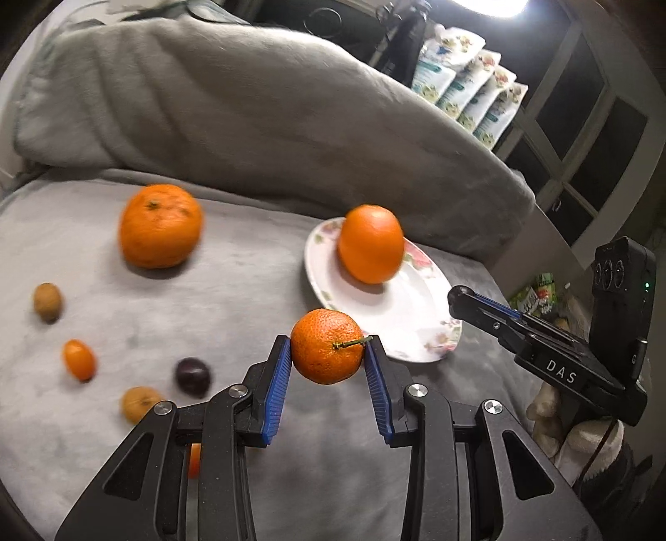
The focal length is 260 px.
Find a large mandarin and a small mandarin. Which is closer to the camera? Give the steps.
Large mandarin: pixel (160, 224), depth ~ 14.8 cm
Small mandarin: pixel (327, 351), depth ~ 10.8 cm
Comparison: 10.8 < 14.8
Answer: small mandarin
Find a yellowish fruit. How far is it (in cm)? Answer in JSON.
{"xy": [138, 404], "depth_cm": 9.6}
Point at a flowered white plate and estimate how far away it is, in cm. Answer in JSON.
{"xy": [409, 316], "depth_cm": 25.6}
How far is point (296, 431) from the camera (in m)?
0.142
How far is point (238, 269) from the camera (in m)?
0.212
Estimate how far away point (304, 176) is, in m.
0.266
